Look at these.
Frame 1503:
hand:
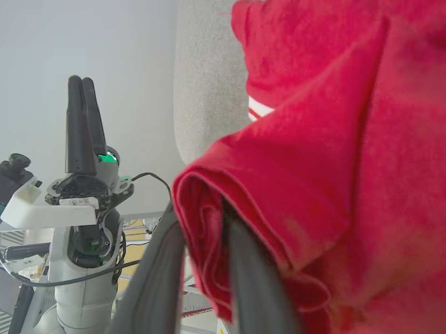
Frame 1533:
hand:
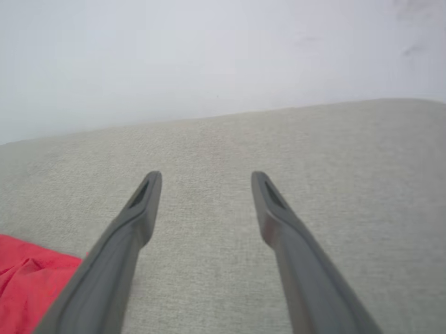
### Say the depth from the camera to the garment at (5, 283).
19.8 cm

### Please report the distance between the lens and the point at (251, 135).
35.1 cm

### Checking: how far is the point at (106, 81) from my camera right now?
56.2 cm

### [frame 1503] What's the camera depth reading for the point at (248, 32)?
12.4 cm

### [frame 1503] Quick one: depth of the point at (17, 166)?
20.1 cm

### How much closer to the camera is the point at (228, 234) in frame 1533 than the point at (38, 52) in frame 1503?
25.5 cm

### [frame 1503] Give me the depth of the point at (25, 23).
46.0 cm

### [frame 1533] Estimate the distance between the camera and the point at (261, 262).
20.5 cm

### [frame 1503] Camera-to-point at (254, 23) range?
12.0 cm

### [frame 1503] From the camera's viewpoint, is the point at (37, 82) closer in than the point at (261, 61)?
no

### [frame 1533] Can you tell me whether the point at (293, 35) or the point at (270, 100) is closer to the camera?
the point at (293, 35)

